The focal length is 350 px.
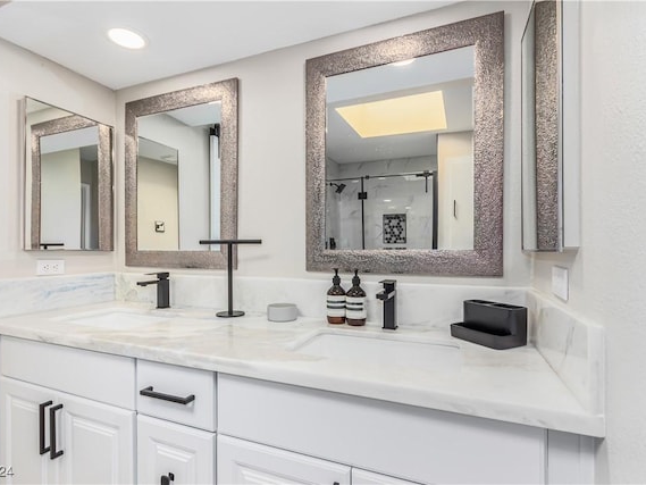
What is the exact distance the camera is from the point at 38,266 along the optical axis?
1557 mm

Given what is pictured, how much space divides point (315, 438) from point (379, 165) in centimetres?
96

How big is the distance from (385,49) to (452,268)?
0.87 metres

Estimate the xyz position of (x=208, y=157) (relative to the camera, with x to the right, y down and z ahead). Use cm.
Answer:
(-55, -41, 167)

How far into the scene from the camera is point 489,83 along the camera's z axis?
1.23 m

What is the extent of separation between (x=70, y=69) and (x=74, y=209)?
69 centimetres

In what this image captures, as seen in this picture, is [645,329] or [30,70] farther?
[30,70]

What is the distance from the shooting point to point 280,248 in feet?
5.06

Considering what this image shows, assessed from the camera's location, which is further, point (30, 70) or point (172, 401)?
point (30, 70)

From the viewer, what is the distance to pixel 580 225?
2.46 feet

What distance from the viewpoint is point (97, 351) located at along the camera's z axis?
1.09m

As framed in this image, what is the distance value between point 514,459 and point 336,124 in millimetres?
1222

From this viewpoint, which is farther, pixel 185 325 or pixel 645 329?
pixel 185 325

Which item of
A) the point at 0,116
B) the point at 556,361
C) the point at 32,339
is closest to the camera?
the point at 556,361

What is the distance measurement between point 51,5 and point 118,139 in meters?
0.72

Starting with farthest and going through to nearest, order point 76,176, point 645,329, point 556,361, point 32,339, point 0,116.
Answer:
point 76,176 > point 0,116 > point 32,339 > point 556,361 > point 645,329

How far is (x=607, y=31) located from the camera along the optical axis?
2.07 ft

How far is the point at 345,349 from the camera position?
4.00ft

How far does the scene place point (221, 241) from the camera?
57.7 inches

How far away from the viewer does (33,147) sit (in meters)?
1.53

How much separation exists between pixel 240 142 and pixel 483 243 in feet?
3.67

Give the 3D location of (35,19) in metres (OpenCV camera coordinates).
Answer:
(-1.12, -0.87, 1.33)

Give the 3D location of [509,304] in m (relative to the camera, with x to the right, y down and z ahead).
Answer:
(0.61, 0.21, 1.18)
